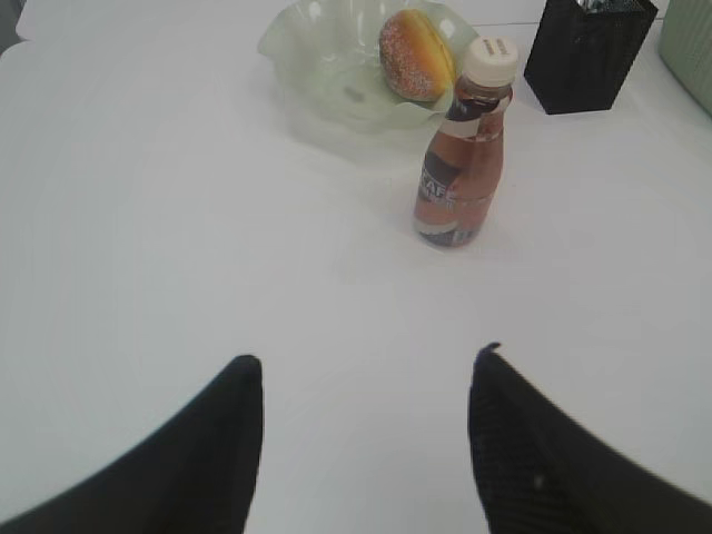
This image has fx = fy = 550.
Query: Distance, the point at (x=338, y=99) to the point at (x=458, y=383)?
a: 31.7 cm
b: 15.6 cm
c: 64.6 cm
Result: a: 31.7 cm
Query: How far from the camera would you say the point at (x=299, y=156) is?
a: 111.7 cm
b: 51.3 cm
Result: b: 51.3 cm
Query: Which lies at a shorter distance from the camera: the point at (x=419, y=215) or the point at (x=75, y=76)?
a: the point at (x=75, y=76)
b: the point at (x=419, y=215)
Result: b: the point at (x=419, y=215)
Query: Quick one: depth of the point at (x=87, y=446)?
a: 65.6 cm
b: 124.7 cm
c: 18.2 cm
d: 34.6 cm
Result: d: 34.6 cm
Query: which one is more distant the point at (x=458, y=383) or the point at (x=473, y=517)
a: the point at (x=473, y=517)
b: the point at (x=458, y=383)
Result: b: the point at (x=458, y=383)
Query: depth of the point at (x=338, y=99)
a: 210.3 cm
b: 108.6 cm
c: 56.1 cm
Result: c: 56.1 cm
